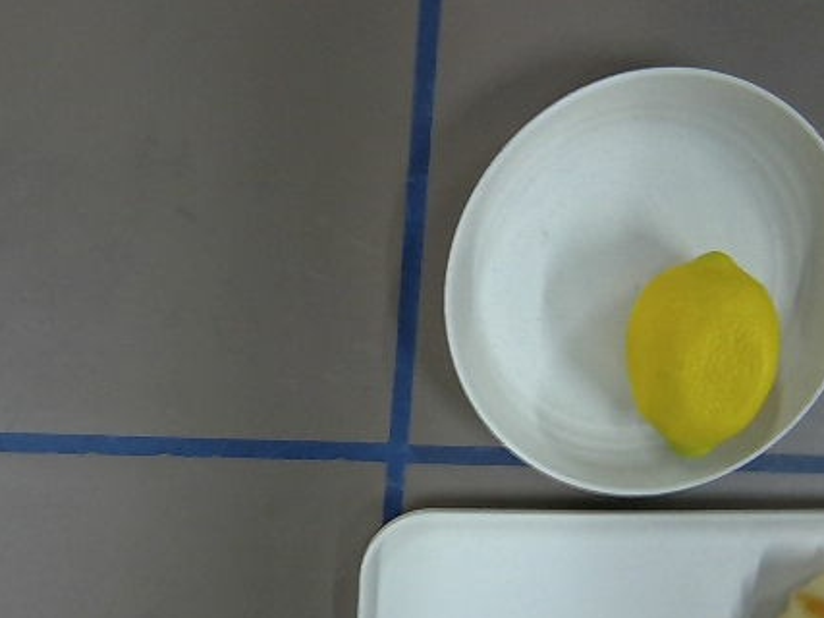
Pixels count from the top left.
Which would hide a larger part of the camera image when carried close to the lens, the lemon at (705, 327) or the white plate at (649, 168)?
the white plate
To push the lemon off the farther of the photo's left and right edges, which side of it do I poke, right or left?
right
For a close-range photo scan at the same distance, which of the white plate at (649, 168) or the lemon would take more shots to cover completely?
the white plate
